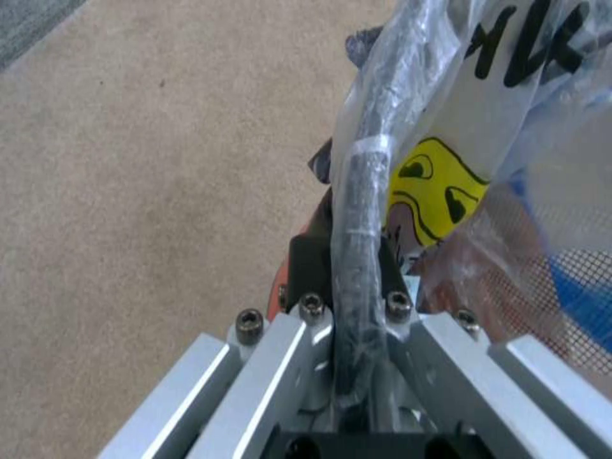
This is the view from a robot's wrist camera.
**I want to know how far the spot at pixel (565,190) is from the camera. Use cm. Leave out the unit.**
17.2

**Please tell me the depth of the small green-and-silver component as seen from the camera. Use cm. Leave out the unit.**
No small green-and-silver component in view

